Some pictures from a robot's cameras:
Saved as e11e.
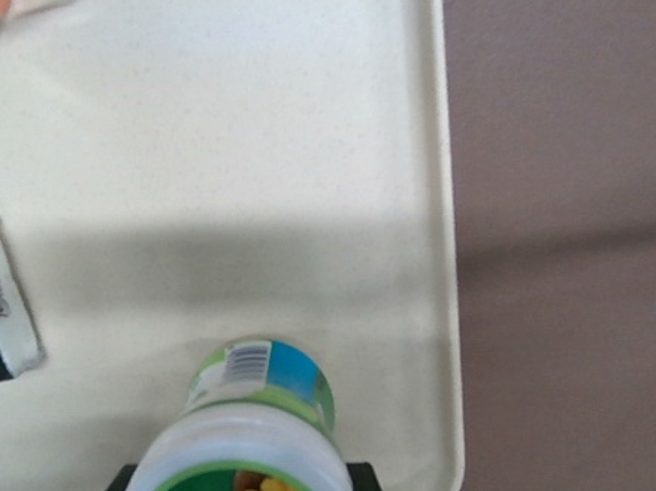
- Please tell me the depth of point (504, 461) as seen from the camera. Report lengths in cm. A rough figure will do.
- 22 centimeters
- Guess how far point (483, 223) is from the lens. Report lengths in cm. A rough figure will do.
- 20 centimeters
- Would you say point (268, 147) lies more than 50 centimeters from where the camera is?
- Nope
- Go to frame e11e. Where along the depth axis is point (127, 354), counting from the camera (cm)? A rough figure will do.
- 21 centimeters
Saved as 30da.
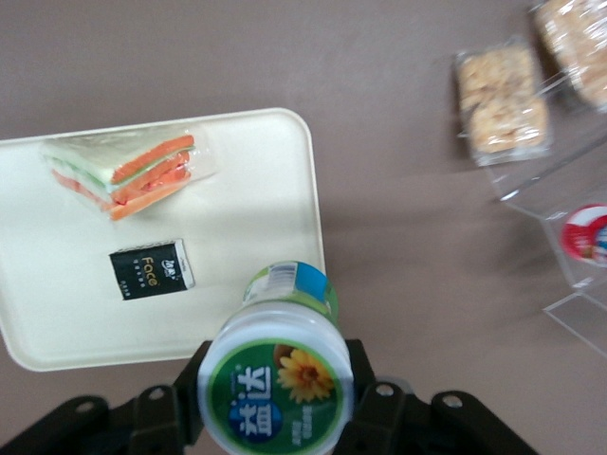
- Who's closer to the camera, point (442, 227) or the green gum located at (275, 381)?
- The green gum located at (275, 381)
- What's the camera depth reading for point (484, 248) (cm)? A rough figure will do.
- 41 centimeters
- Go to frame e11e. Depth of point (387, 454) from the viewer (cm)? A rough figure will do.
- 22 centimeters
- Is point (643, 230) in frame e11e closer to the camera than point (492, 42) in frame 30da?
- Yep
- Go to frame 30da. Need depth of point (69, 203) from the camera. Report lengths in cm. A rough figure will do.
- 39 centimeters
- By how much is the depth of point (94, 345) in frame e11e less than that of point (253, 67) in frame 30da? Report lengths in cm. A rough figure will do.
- 16 centimeters
